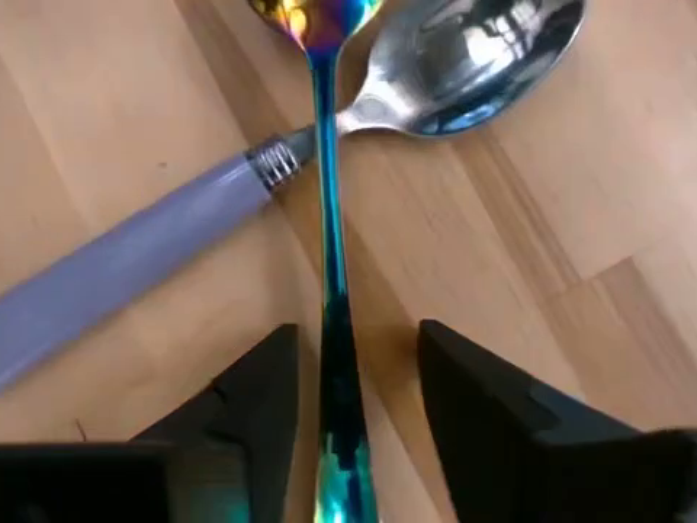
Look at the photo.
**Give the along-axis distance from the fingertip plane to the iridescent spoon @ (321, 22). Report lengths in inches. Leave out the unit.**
0.7

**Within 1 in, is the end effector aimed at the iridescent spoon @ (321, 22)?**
No.

